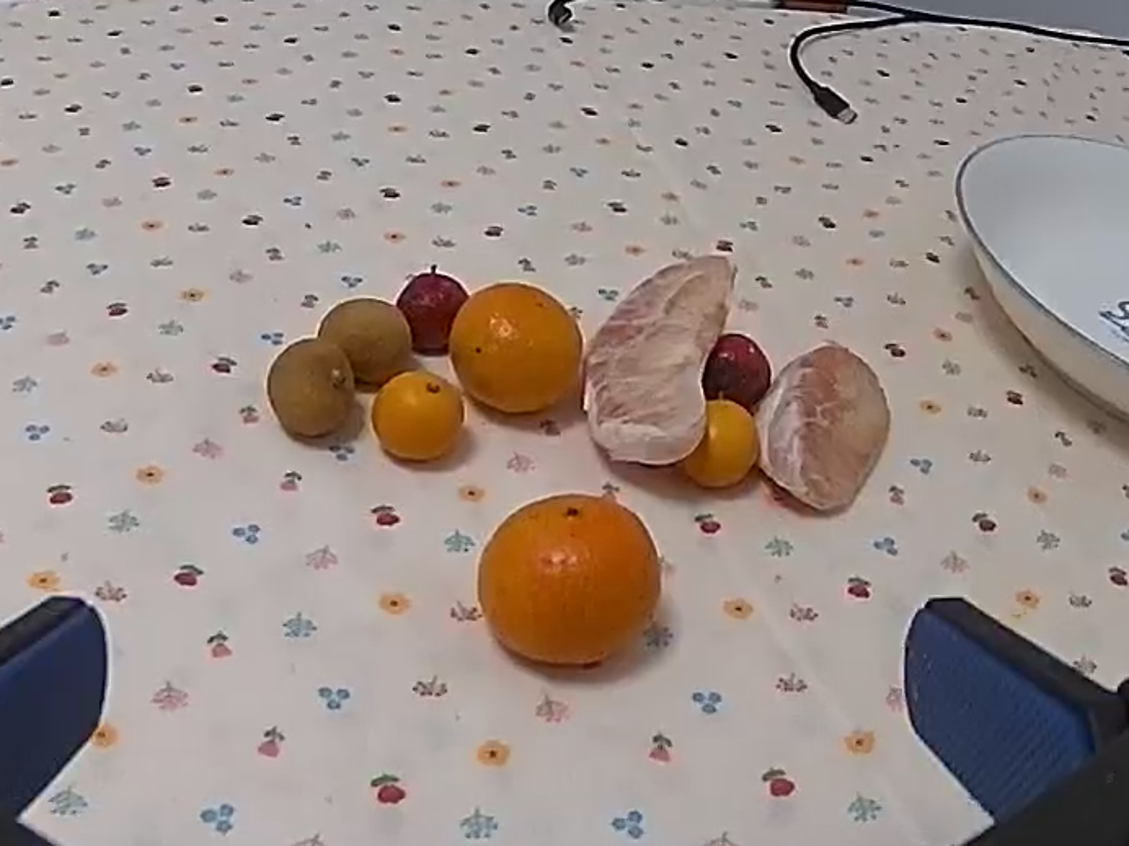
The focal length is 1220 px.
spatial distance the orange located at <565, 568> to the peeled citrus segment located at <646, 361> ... 9.7cm.
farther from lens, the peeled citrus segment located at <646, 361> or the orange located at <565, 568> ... The peeled citrus segment.
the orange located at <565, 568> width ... 4.2cm.
